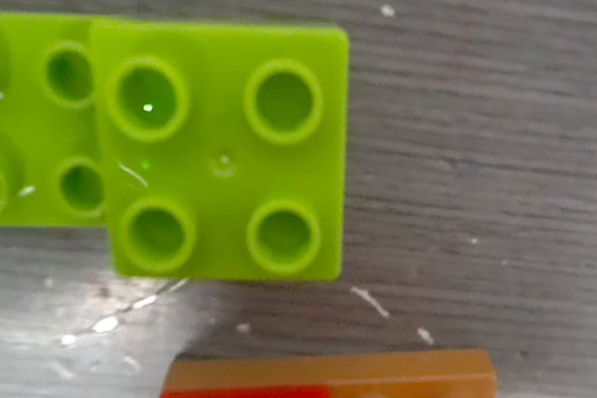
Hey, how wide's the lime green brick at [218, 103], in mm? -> About 29 millimetres.
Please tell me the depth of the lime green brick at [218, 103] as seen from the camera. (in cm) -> About 6.9 centimetres.
